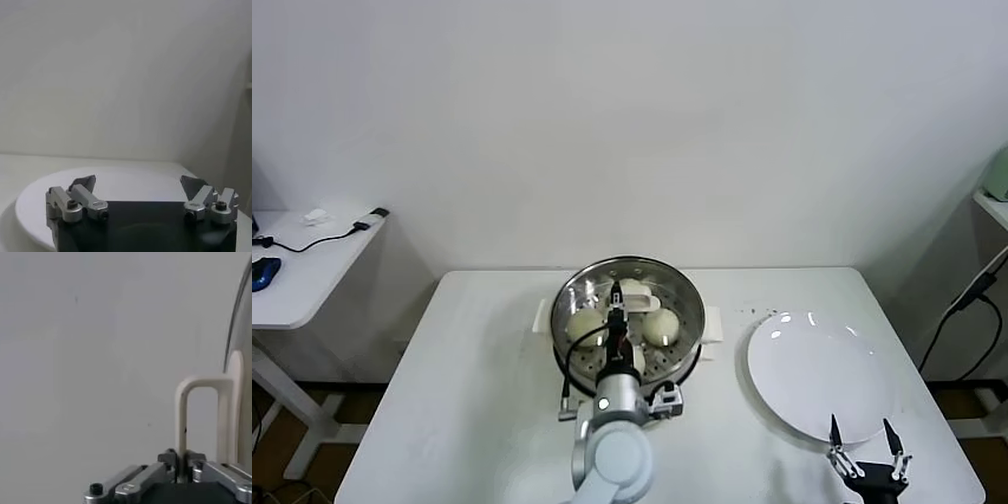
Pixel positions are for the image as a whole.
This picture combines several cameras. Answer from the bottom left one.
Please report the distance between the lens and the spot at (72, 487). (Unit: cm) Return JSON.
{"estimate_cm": 55.9}
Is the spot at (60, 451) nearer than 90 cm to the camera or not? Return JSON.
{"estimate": true}
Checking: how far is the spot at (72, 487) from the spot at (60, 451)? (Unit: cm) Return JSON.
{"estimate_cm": 7.6}
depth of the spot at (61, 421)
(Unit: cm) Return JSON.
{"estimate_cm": 54.7}
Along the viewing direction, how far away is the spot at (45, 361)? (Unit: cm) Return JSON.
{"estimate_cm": 54.0}
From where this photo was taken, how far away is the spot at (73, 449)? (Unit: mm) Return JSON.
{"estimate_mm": 549}
